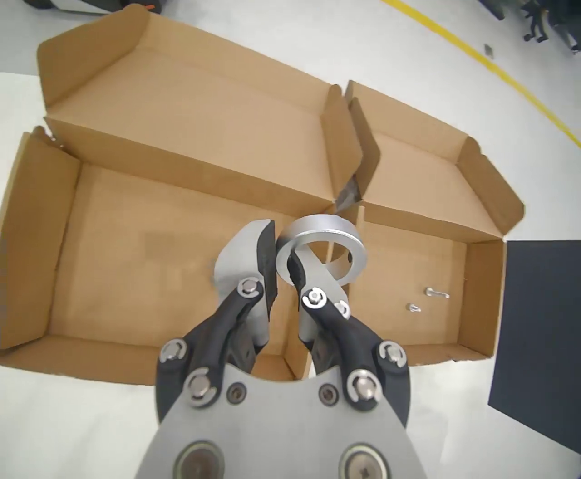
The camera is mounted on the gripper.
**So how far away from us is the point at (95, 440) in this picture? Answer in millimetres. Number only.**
238

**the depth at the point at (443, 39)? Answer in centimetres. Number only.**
144.2

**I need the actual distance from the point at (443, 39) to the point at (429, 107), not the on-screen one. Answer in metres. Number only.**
0.624

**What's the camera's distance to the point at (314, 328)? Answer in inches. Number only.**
3.4

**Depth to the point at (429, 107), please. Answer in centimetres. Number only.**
140.0

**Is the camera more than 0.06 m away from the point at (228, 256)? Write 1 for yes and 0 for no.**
1

